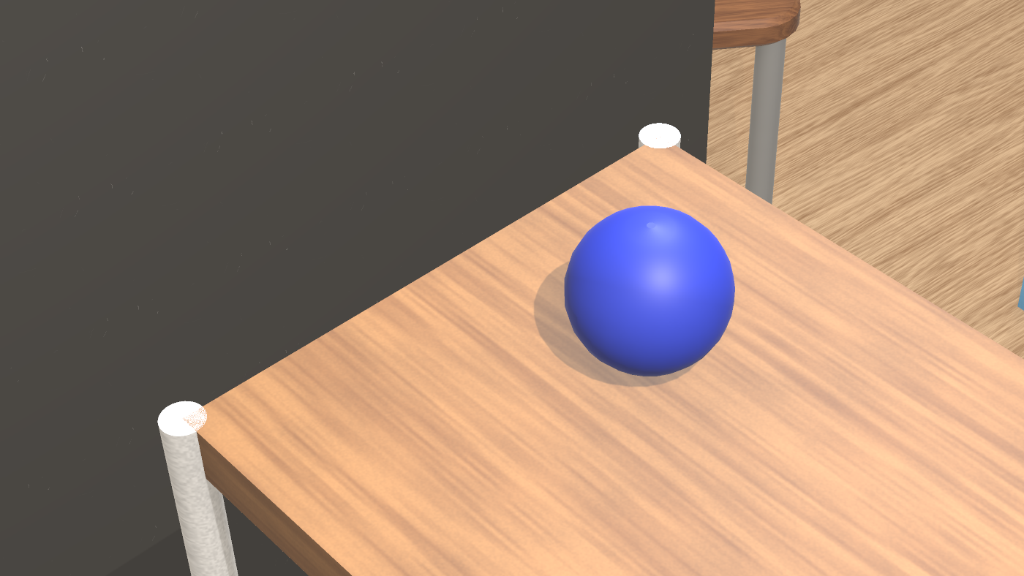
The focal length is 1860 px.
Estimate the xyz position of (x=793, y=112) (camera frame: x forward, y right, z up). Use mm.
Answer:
(2364, 359, 224)

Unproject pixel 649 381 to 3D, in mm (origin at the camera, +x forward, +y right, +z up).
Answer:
(440, 32, -22)

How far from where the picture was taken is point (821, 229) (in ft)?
7.185

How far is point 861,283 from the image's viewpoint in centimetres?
46.4

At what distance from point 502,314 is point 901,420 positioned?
0.328ft

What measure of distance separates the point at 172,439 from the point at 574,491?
9.5 centimetres

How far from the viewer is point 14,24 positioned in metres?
0.583

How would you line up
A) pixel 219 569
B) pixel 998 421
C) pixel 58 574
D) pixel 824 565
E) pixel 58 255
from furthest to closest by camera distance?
1. pixel 58 574
2. pixel 58 255
3. pixel 219 569
4. pixel 998 421
5. pixel 824 565

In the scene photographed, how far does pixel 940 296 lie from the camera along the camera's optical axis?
2.098 meters

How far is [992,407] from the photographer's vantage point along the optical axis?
16.95 inches

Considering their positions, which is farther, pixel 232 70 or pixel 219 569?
pixel 232 70

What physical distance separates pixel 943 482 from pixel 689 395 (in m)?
0.062

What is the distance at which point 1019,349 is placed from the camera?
2030mm

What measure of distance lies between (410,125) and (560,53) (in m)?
0.075

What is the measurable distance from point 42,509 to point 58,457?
24 millimetres

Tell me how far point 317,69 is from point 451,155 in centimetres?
8.8

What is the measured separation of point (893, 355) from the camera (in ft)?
1.457

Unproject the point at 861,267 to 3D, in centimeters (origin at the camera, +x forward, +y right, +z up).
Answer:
(46.8, 8.8, 0.5)

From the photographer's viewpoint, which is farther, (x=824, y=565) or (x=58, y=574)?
(x=58, y=574)

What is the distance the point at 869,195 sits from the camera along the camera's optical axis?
7.333ft

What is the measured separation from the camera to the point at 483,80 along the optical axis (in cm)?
73.3

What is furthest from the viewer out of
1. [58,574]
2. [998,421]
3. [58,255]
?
[58,574]
